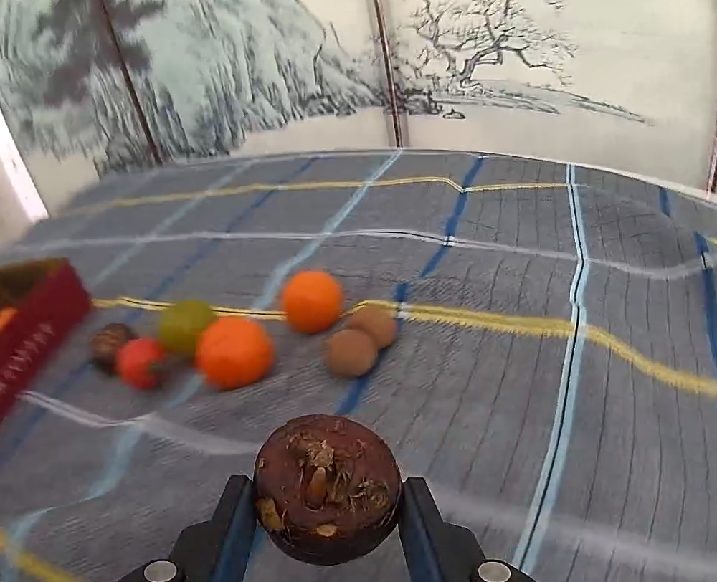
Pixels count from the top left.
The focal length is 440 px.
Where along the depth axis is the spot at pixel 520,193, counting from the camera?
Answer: It's about 39.2 cm away.
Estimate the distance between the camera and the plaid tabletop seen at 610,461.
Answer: That's 16.3 cm.
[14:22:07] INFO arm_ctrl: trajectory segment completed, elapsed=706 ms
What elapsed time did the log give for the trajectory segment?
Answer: 706 ms
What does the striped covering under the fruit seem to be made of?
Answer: Woven or quilted fabric
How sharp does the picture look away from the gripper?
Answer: Somewhat blurry, especially on the left
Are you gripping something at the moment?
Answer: Yes, there is a round, dark brown item between your gripper's fingers.
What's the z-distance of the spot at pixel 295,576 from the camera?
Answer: 14.1 cm from the camera.
